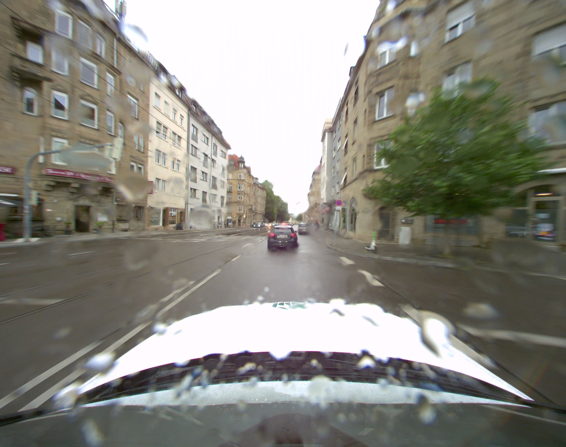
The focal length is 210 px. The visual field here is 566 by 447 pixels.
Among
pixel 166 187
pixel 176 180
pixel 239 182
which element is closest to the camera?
pixel 166 187

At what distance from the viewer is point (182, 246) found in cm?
1305

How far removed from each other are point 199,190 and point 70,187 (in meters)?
20.8

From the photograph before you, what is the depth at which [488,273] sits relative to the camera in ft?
21.2

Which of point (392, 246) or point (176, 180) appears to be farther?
point (176, 180)

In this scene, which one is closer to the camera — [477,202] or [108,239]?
[477,202]

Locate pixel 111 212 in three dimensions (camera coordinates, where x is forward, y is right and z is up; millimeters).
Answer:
(20577, -17026, 968)

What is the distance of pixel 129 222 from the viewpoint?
75.0ft

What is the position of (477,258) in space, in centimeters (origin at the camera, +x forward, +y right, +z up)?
(872, 783, -146)

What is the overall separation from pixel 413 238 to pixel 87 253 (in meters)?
18.0

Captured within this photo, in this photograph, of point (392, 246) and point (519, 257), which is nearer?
point (519, 257)

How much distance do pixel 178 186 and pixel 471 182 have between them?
34.0 meters

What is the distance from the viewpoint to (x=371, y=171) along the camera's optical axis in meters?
15.2

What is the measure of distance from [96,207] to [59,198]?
93.3 inches

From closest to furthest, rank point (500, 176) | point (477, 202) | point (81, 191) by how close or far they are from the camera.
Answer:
point (500, 176), point (477, 202), point (81, 191)

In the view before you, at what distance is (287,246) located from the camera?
11.7 meters

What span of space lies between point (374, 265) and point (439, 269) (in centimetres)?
202

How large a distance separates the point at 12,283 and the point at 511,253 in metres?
17.1

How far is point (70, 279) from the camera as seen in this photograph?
5.49 metres

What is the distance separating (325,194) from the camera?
108 feet

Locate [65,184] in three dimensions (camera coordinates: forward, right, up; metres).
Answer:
(17.06, -17.85, 3.01)

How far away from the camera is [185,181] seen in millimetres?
33546

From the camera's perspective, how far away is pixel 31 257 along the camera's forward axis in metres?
8.66
